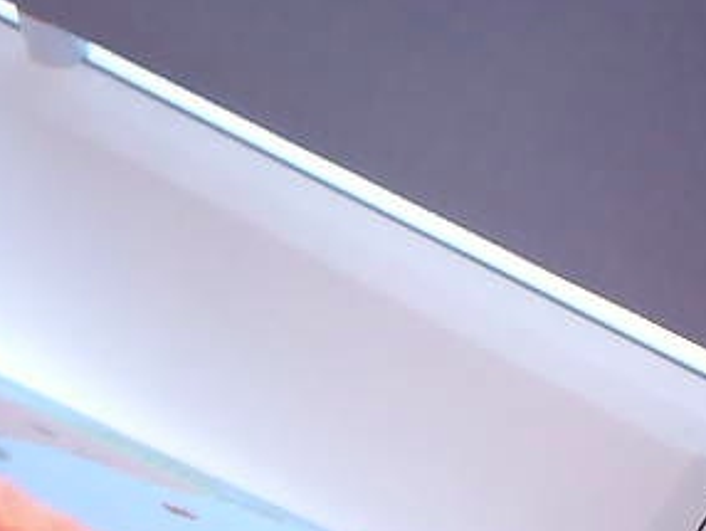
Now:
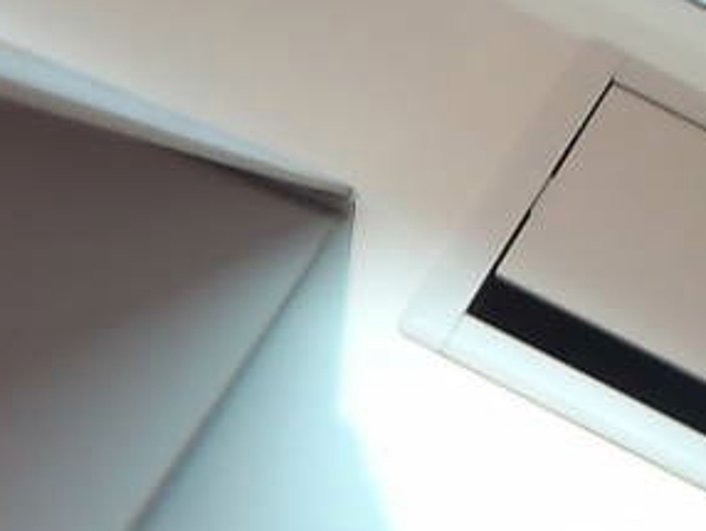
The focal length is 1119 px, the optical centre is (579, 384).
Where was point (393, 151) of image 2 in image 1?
out of view
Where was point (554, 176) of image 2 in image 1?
out of view
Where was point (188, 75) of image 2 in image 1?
[335, 490]
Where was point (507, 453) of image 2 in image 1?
out of view
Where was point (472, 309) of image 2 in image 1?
out of view
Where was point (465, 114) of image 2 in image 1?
[581, 528]
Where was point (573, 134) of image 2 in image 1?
out of view
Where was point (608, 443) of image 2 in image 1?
out of view
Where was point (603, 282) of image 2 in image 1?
out of view
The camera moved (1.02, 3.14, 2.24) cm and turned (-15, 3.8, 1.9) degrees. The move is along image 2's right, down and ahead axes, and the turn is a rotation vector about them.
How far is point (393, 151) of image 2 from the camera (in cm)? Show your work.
In image 1: out of view, so can't triangulate
Depth by eye ≈ 30.9 cm
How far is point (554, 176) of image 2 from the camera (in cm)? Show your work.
In image 1: out of view, so can't triangulate
Depth by eye ≈ 31.5 cm
